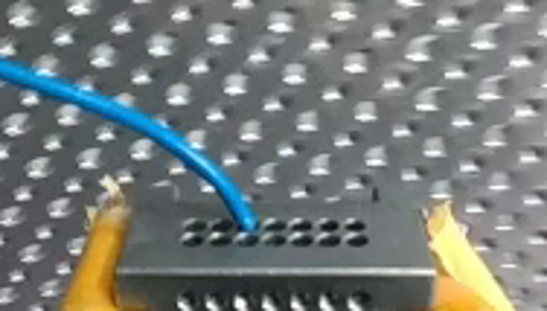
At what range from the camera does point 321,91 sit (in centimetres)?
28.8

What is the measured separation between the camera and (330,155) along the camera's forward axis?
30.5 centimetres

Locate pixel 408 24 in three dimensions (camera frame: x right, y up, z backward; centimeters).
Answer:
(4.2, 4.1, -27.1)

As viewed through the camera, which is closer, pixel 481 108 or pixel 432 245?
pixel 432 245

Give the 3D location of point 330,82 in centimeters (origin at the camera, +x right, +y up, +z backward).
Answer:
(1.9, 2.4, -28.6)

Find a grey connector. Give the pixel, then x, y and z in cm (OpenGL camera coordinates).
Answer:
[277, 260], at (0.1, -1.4, -11.5)

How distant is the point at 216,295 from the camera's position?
0.378 ft

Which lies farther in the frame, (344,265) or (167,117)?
(167,117)

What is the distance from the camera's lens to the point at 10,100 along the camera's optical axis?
0.296 metres

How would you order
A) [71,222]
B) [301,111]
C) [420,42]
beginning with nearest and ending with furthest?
[420,42] < [301,111] < [71,222]

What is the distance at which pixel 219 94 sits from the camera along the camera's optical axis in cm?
29.1

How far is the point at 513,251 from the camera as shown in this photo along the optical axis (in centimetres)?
33.2

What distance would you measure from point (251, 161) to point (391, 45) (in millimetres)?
67

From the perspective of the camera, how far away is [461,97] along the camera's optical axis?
0.287 metres

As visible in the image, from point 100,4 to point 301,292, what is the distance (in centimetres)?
18.0

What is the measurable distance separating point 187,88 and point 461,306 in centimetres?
19.1

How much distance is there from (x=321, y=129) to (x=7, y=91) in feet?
0.351

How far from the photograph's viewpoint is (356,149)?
303 mm
